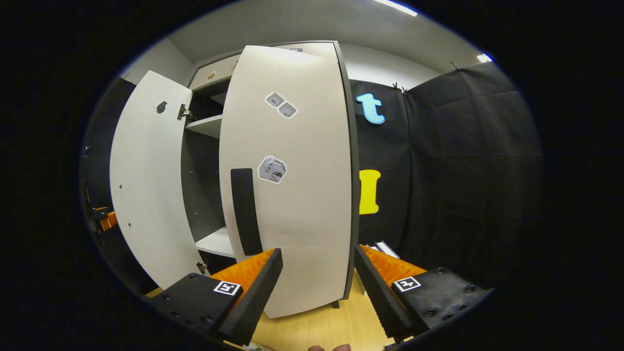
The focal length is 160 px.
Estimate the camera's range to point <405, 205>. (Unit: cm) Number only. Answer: 104.5
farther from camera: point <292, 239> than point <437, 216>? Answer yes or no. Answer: No.
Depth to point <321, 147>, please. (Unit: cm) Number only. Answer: 31.7
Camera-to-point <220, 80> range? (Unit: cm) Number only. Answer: 32.9
